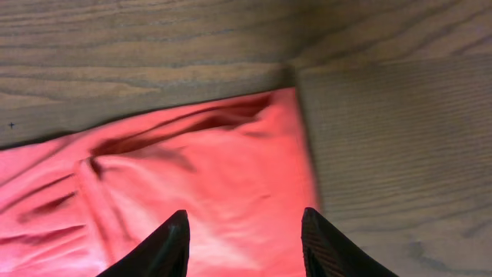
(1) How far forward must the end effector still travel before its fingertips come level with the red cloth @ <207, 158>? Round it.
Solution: In the pointing direction, the distance still to close between the jaws and the red cloth @ <207, 158> is 14 centimeters.
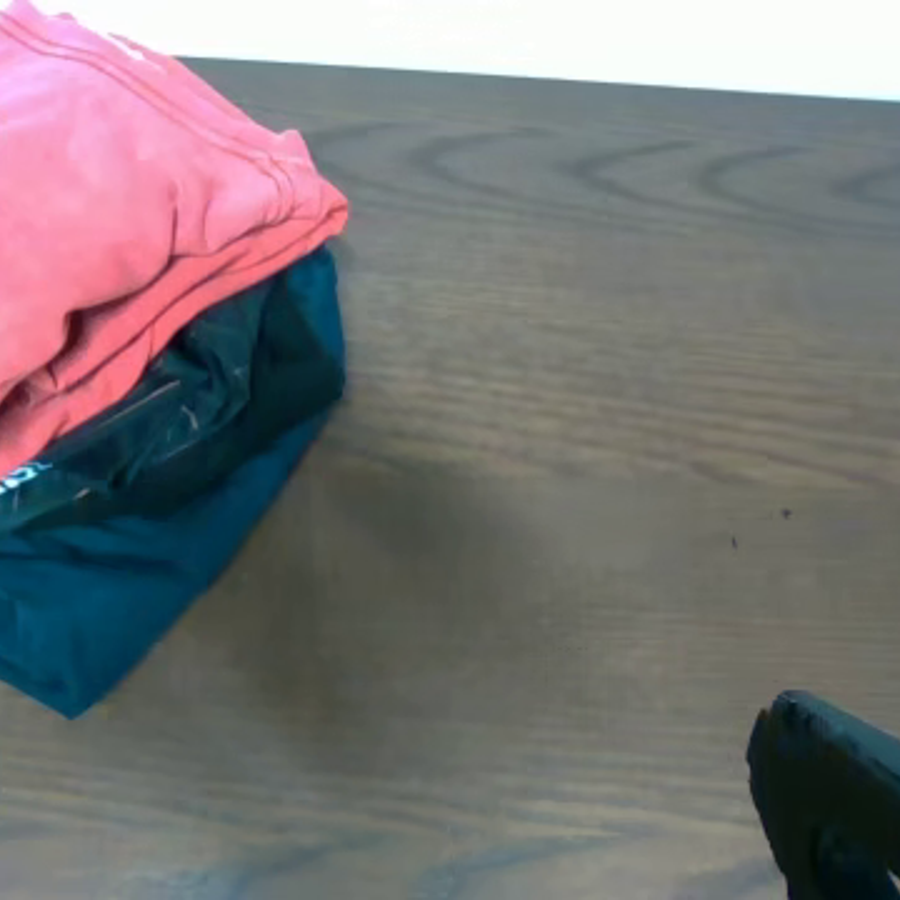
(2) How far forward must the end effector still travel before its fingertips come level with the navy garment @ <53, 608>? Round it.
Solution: In the pointing direction, the distance still to close between the jaws and the navy garment @ <53, 608> is 20 centimeters.
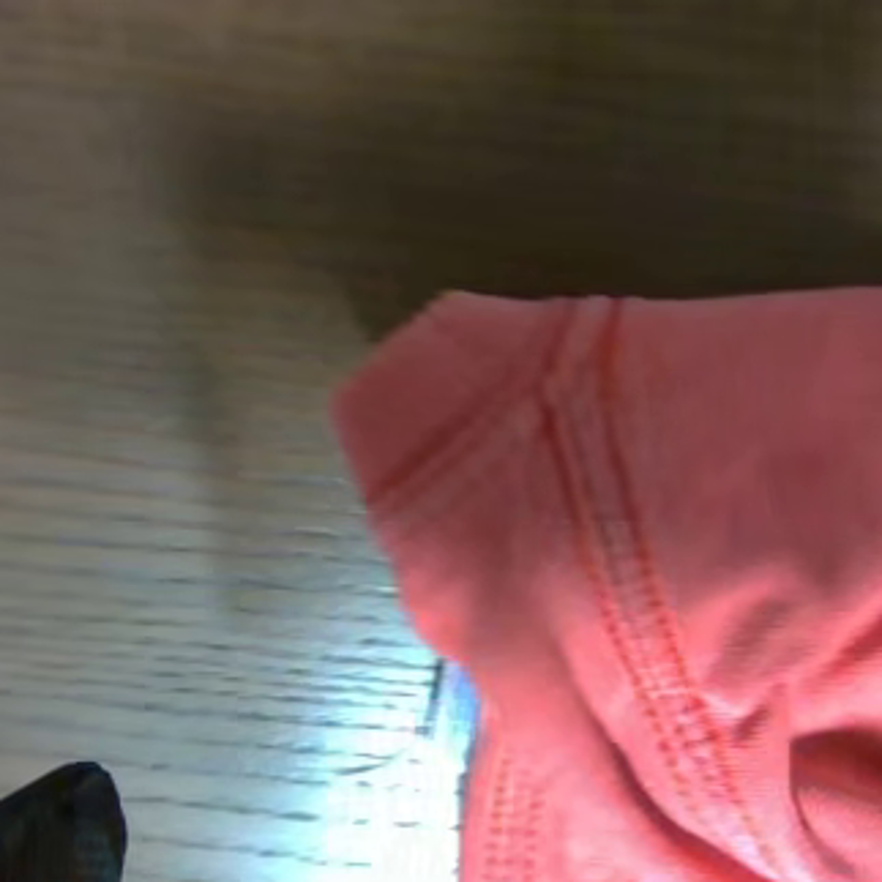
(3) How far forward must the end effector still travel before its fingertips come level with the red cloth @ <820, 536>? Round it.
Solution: In the pointing direction, the distance still to close between the jaws and the red cloth @ <820, 536> is 5 centimeters.
